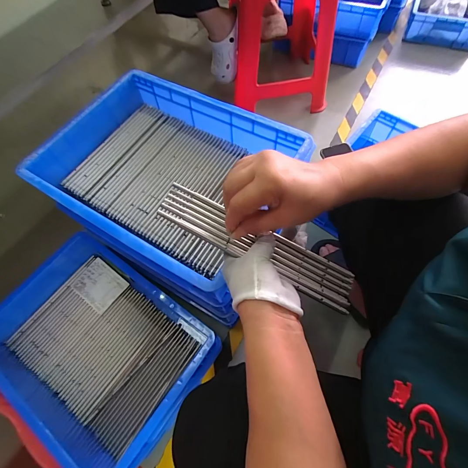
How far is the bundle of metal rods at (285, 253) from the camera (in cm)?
32.6
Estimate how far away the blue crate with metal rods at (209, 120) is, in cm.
48.3
